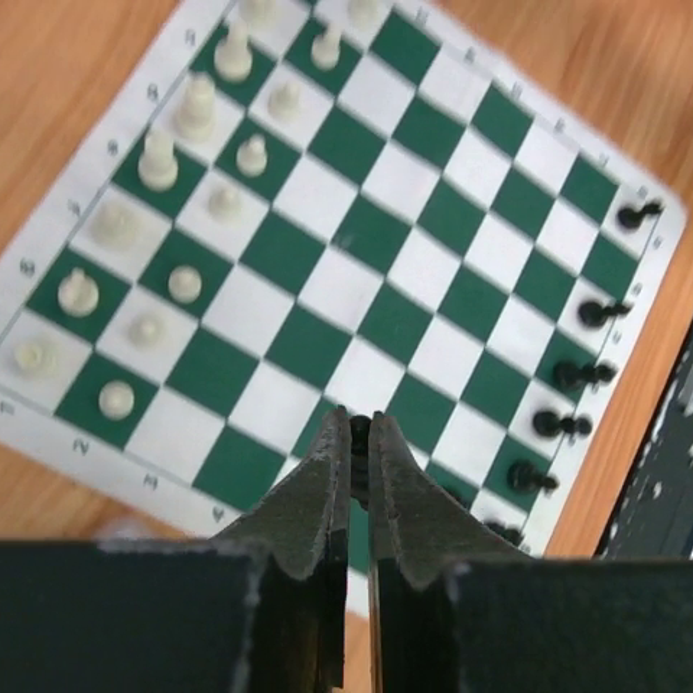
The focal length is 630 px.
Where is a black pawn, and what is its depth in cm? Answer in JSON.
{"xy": [529, 480], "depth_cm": 36.7}
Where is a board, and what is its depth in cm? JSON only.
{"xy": [422, 241], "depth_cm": 36.5}
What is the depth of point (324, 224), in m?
0.35
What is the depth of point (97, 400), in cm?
30.3
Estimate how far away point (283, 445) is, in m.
0.33
